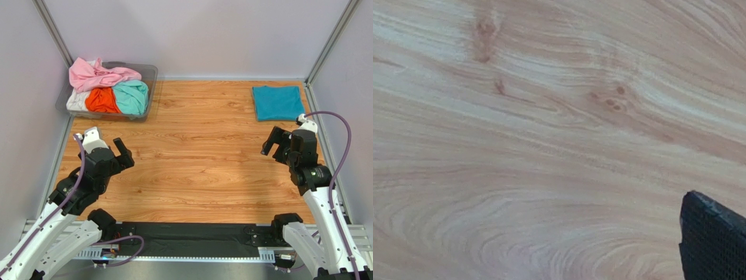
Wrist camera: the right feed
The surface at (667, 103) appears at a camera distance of 40 centimeters.
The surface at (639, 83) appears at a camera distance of 40 centimeters.
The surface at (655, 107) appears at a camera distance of 40 centimeters.
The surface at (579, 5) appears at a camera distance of 39 centimeters.
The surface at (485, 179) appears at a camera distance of 35 centimeters.
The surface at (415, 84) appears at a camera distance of 34 centimeters.
